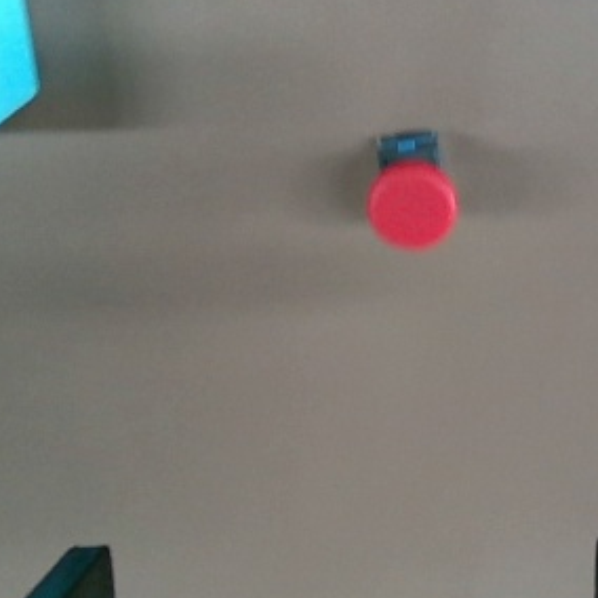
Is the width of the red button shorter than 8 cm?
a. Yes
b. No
a. Yes
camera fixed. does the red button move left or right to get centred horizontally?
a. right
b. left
b. left
